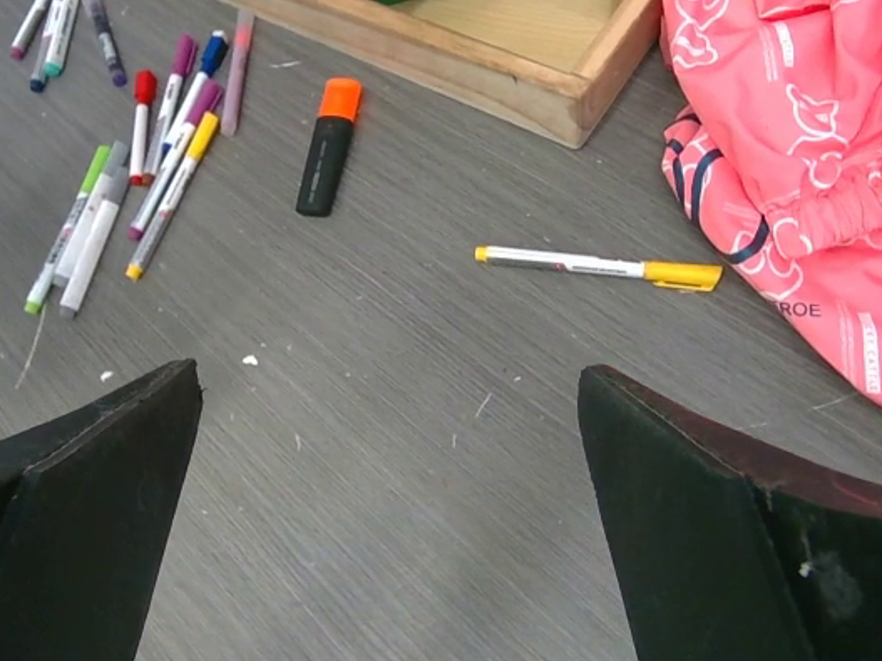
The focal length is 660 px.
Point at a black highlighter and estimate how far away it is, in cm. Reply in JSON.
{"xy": [332, 133], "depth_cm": 46.0}
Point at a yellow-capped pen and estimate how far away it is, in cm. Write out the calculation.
Location: (210, 122)
Opposite edges: (132, 278), (215, 113)
Apparent size = sqrt((215 - 132)**2 + (278 - 113)**2) = 185 px
True size ~ 13.9 cm
Distance from the camera = focal length * true size / apparent size = 660 * 13.9 / 185 = 49.6 cm
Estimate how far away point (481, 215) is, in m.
0.43
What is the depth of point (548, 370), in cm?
38.1
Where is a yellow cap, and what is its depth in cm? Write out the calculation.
Location: (670, 275)
Opposite edges: (644, 274), (717, 279)
Apparent size = sqrt((717 - 644)**2 + (279 - 274)**2) = 73 px
True size ~ 3.9 cm
Distance from the camera = focal length * true size / apparent size = 660 * 3.9 / 73 = 35.3 cm
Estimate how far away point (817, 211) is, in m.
0.33
